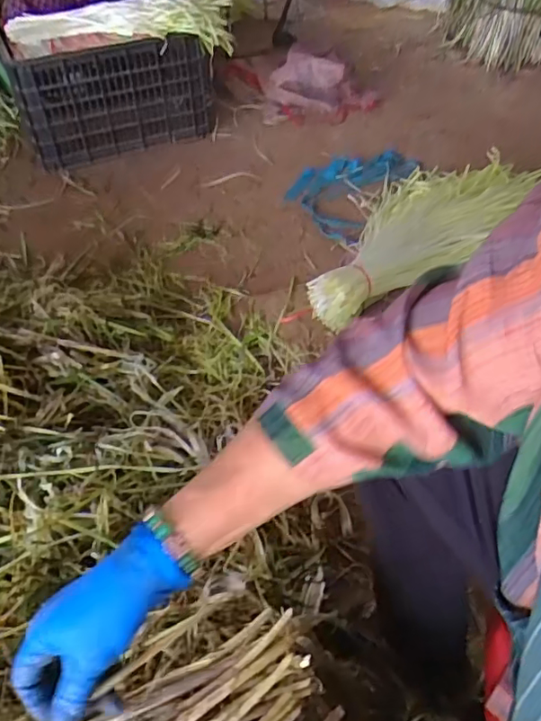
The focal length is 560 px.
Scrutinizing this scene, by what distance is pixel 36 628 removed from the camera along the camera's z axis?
1.192 ft

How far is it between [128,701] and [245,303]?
812mm

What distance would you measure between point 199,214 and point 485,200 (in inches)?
25.27

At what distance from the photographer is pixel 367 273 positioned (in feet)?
3.259

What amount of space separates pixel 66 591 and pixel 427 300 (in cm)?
30.1

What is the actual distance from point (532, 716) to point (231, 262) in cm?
105.6

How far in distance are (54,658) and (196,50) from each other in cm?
146.6

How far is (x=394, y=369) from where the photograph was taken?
1.169 feet

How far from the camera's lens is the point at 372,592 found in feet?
2.258

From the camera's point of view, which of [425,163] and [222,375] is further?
[425,163]

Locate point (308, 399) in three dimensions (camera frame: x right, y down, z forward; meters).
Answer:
(0.025, 0.026, 0.375)

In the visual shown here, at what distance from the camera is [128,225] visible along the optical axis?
131.1 centimetres

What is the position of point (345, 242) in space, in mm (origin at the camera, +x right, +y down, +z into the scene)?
(166, -262, 1250)

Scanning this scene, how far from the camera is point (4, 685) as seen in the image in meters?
0.498

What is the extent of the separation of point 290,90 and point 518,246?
1555 mm

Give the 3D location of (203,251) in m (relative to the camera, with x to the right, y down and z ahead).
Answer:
(-0.150, -0.245, 1.264)

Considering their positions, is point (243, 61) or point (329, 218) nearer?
point (329, 218)

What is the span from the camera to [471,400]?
325 millimetres

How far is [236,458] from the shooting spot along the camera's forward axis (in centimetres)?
37.8

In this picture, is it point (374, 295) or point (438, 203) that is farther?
point (438, 203)

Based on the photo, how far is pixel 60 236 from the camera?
129.8 centimetres

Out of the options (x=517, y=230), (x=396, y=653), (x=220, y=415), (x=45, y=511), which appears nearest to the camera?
(x=517, y=230)

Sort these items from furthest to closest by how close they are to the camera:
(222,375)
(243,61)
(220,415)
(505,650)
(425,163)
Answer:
(243,61)
(425,163)
(222,375)
(220,415)
(505,650)
